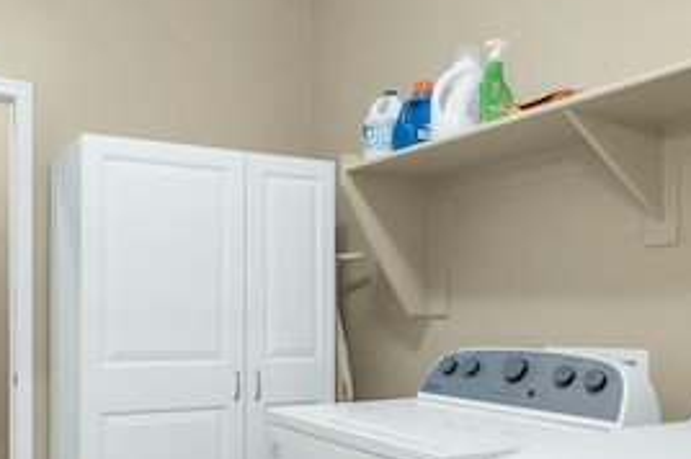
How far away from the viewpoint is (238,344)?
251 cm

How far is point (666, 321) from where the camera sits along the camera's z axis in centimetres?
191

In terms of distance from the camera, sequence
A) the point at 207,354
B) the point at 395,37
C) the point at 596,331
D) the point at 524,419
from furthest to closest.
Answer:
the point at 395,37 → the point at 207,354 → the point at 596,331 → the point at 524,419

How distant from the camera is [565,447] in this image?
120 cm

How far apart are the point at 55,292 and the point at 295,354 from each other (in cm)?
94

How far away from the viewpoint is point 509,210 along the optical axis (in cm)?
238

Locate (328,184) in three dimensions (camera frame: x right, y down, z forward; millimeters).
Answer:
(-77, -161, 2768)

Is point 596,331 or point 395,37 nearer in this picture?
point 596,331

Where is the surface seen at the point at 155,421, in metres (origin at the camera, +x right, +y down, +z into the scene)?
(-0.65, 0.65, 2.32)

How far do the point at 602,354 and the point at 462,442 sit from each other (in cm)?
70

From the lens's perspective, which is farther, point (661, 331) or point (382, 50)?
point (382, 50)

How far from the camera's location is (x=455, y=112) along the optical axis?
2.19 meters

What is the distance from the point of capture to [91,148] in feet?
7.57

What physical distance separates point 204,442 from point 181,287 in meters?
0.55

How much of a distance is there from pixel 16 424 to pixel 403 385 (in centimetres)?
151

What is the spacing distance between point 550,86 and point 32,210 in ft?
6.18

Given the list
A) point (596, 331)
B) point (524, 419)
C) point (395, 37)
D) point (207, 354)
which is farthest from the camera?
point (395, 37)

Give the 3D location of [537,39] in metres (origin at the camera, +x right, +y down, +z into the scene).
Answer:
(0.57, -0.56, 2.35)

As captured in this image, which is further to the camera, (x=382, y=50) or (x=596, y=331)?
(x=382, y=50)

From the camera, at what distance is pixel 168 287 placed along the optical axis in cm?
240

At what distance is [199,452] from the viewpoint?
2.39 metres

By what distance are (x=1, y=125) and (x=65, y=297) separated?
1.84 meters

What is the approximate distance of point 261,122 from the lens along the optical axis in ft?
10.8
